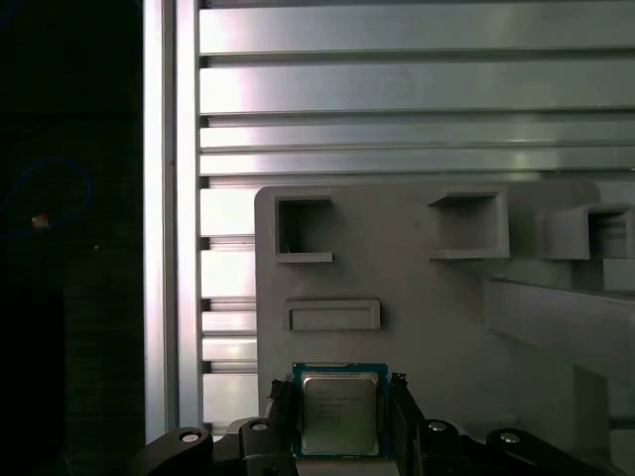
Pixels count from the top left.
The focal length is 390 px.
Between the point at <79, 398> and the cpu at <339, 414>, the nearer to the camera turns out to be the cpu at <339, 414>.
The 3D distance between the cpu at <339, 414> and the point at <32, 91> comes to 1374 mm.
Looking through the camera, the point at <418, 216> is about 245 mm away.
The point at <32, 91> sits 1120 mm from the camera.
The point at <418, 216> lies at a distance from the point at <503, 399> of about 125 mm.
